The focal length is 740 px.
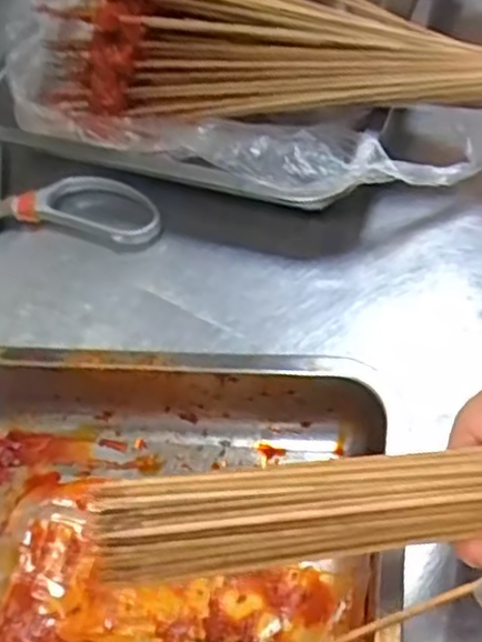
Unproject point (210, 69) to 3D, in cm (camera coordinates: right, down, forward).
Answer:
(-2.0, -16.9, 50.6)

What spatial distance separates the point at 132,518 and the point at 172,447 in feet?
0.475

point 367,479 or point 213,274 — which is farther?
point 213,274

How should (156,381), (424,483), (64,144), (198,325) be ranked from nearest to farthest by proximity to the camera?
(424,483) → (156,381) → (198,325) → (64,144)

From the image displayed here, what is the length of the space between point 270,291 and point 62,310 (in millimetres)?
139

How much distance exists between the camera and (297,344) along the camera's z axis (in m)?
0.451

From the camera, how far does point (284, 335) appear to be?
456 millimetres

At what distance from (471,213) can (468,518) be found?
26.2cm

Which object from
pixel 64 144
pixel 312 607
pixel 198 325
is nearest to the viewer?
pixel 312 607

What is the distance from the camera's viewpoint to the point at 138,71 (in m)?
0.516

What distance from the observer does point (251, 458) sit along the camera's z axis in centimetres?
40.8

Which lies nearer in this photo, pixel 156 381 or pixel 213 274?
pixel 156 381

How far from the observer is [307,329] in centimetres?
45.4

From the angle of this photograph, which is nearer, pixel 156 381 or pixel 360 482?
pixel 360 482

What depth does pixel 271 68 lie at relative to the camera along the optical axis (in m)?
0.490

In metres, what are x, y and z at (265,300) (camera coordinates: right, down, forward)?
(0.016, -0.013, 0.469)

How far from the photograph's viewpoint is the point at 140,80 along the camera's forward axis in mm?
520

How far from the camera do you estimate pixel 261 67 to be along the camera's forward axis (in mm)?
494

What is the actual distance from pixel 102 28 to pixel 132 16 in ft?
0.070

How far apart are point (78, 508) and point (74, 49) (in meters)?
0.331

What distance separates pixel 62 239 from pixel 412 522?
0.346 metres

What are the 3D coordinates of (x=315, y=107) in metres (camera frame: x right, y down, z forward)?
(0.049, -0.139, 0.484)

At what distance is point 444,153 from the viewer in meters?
0.527
